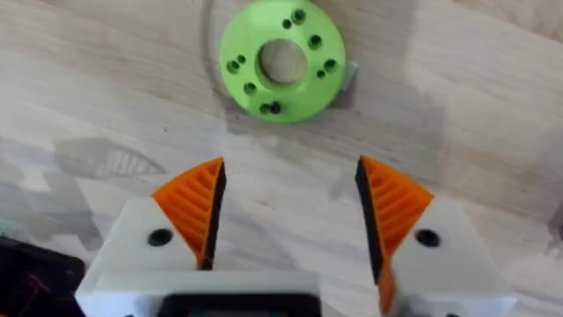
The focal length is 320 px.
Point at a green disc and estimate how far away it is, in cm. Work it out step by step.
Pixel: (273, 20)
Edge pixels: (220, 61), (345, 61)
Size in pixels = 345 - 220 = 125 px
Real size ≈ 8.7 cm
Depth = focal length · real size / size in pixels = 320 · 8.7 / 125 = 22.3 cm
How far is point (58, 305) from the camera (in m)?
0.42
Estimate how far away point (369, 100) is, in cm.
25.4
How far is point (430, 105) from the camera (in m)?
0.25
